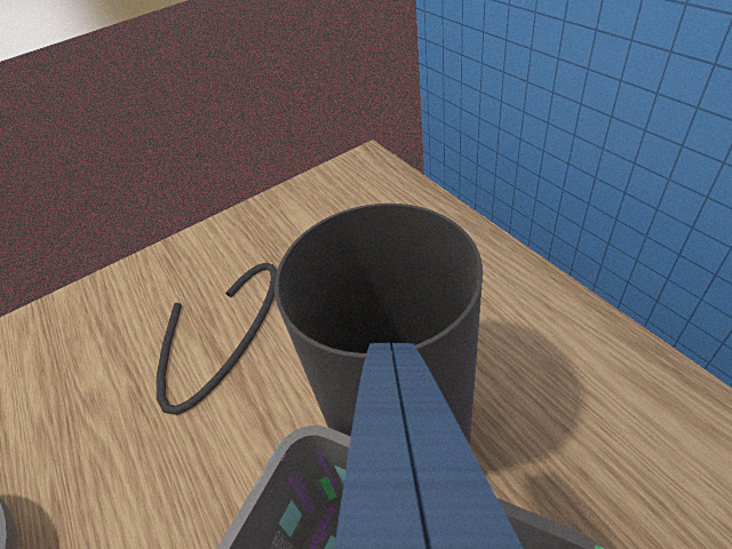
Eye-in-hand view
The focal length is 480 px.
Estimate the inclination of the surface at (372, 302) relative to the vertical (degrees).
0

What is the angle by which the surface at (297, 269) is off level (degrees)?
90

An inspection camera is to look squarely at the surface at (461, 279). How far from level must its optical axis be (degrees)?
0

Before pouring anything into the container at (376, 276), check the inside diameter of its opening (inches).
3.2

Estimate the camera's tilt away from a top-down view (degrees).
44

